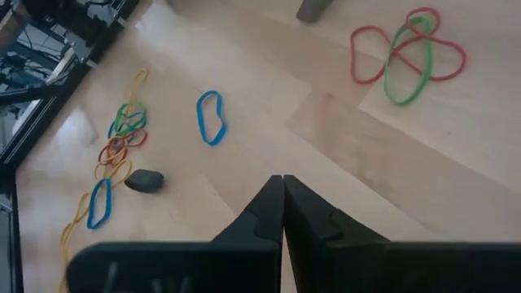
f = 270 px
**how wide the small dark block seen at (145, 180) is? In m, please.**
about 0.025 m

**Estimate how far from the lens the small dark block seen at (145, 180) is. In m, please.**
about 0.303 m

